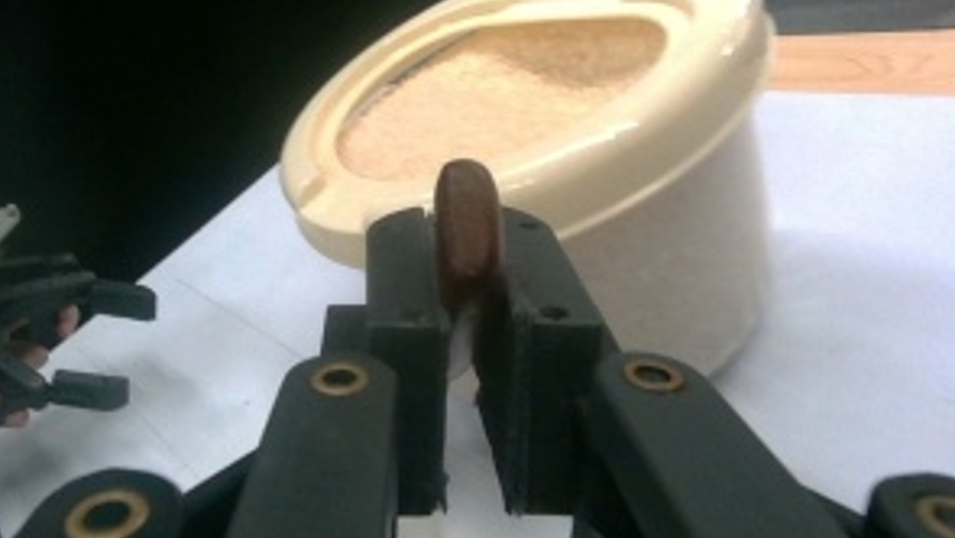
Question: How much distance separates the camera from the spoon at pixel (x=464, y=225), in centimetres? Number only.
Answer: 8.9

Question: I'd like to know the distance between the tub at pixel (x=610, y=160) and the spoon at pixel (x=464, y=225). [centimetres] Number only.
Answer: 13.7

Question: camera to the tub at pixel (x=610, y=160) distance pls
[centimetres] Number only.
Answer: 21.2

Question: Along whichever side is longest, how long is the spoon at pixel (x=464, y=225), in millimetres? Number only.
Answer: 19

